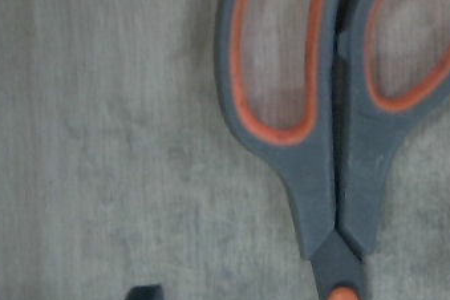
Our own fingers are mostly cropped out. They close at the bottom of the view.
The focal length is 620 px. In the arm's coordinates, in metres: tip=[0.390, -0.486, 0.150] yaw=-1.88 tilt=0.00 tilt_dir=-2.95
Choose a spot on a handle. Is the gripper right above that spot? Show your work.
Handle: pixel (298, 151)
Spot straight below the gripper: (342, 255)
Error right in the picture: about -0.013 m
Error up in the picture: about 0.033 m
Picture right, in the arm's axes = (cos(yaw), sin(yaw)) = (cos(-1.88), sin(-1.88)) = (-0.304, -0.953)
Picture up, in the arm's axes = (-sin(yaw), cos(yaw)) = (0.953, -0.304)
Move = error right * picture right + error up * picture up = -0.013 * (-0.304, -0.953) + 0.033 * (0.953, -0.304) = (0.035, 0.002) m
Target = tip + move = (0.390, -0.486) + (0.035, 0.002) = (0.425, -0.484) m
Distance to move = sqrt(0.035^2 + 0.002^2) = 0.035 m
Lined up (within 0.02 m)? 0.035 >= 0.02, so no
